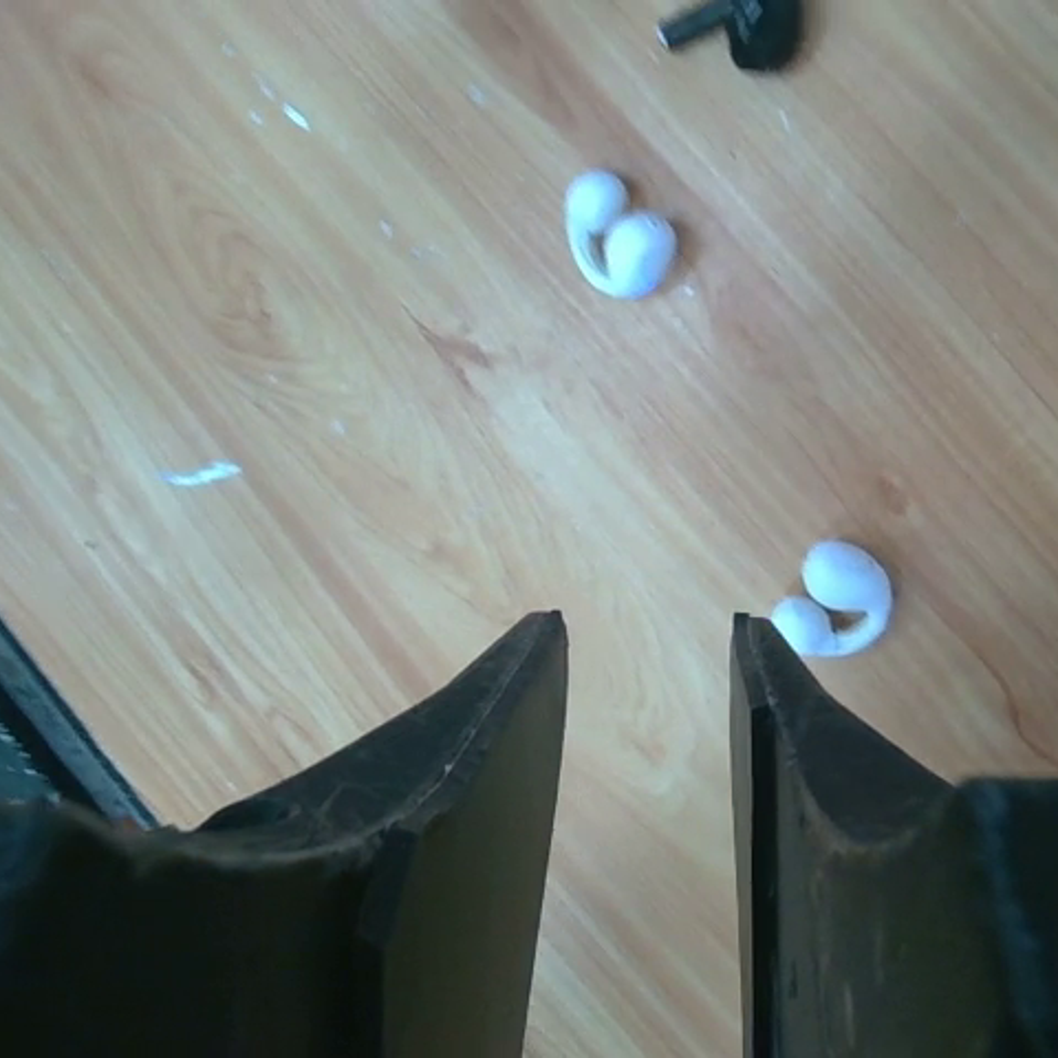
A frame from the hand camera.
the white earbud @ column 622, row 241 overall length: 1.1 inches
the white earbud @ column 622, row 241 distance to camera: 7.9 inches
